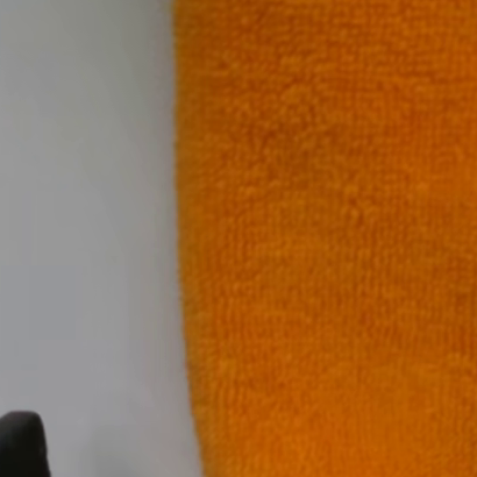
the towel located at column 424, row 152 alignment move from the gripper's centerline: right 18 mm, then up 44 mm
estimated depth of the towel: 114 mm
